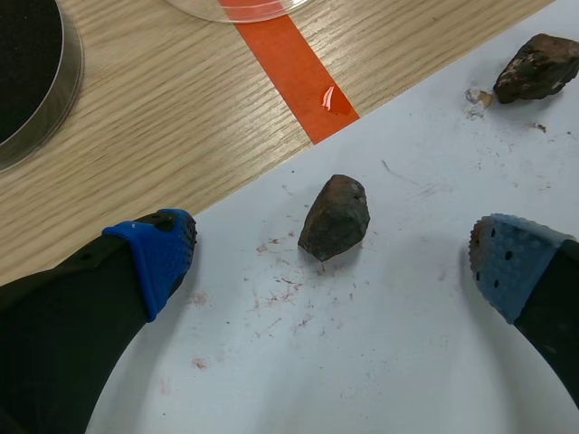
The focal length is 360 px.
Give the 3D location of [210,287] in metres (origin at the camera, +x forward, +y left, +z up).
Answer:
(0.119, 0.028, -0.022)

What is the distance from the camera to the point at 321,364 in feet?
0.378

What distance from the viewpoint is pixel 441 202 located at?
12.5cm

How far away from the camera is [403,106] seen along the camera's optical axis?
0.131 meters

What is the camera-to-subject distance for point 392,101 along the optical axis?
0.429 feet

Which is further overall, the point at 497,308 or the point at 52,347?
the point at 497,308

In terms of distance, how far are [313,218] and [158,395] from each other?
7.5cm

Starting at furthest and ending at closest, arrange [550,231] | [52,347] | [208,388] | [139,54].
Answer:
[139,54], [208,388], [550,231], [52,347]

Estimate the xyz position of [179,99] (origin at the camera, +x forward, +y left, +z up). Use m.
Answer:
(0.131, 0.042, 0.046)

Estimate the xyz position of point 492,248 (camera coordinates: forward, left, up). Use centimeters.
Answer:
(10.1, -5.7, -0.7)

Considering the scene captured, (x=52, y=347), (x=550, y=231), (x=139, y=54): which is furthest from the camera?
(x=139, y=54)

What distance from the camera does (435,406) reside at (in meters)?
0.114

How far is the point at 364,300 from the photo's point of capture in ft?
0.390

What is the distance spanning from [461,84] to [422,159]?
0.112ft

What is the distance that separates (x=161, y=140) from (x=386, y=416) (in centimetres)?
12.1

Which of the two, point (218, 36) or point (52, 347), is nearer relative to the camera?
point (52, 347)

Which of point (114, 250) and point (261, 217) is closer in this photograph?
point (114, 250)

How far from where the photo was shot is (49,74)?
12.6cm

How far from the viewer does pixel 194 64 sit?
0.134 metres

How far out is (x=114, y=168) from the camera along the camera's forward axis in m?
0.127

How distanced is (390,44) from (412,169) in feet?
0.166

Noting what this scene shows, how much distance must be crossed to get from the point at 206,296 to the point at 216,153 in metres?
0.050

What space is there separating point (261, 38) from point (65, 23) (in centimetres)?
7.4
